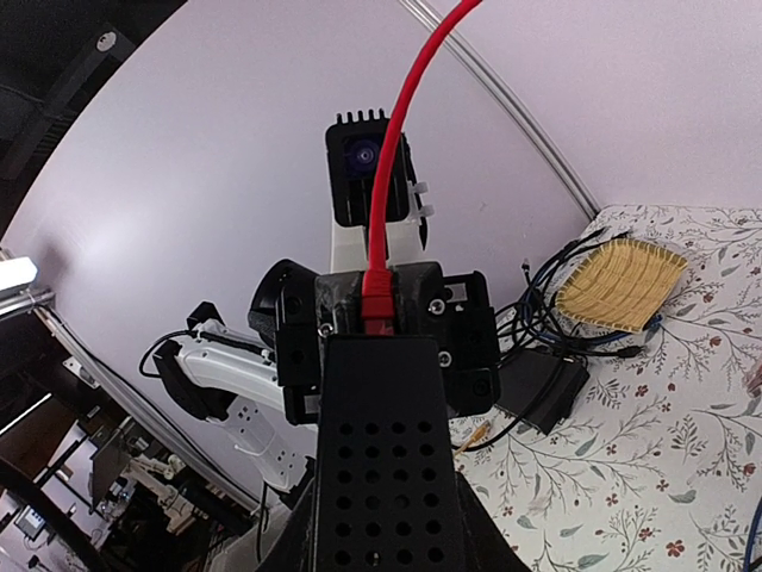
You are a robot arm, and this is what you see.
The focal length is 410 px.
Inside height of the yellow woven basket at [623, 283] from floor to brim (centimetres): 2.3
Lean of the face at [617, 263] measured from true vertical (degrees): 73
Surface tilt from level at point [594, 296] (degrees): 14
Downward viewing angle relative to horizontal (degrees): 13
